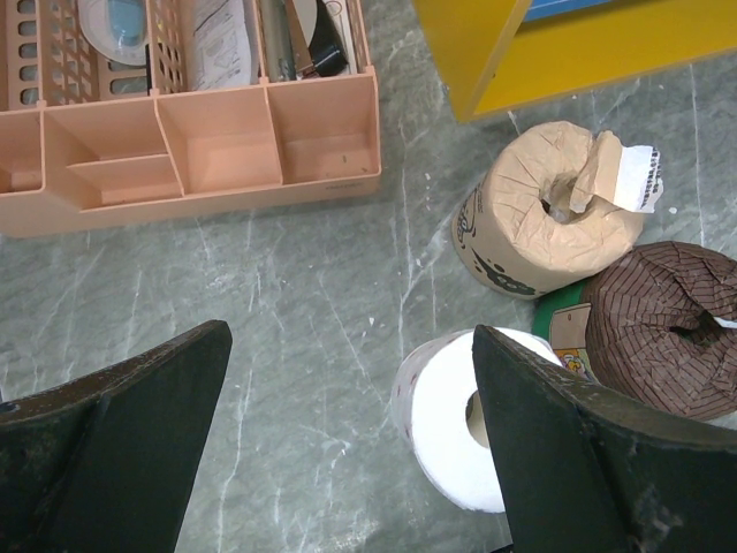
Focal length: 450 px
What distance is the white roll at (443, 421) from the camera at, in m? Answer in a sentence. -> The depth of the white roll at (443, 421) is 0.272 m.
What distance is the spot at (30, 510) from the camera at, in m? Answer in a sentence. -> The depth of the spot at (30, 510) is 0.068 m.
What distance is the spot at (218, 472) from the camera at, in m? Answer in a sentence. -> The depth of the spot at (218, 472) is 0.367 m.
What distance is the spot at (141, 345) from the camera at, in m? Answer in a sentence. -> The depth of the spot at (141, 345) is 0.382 m.
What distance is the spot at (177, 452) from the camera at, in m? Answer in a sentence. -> The depth of the spot at (177, 452) is 0.117 m.
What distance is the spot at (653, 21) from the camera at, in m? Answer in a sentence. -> The depth of the spot at (653, 21) is 0.457 m.
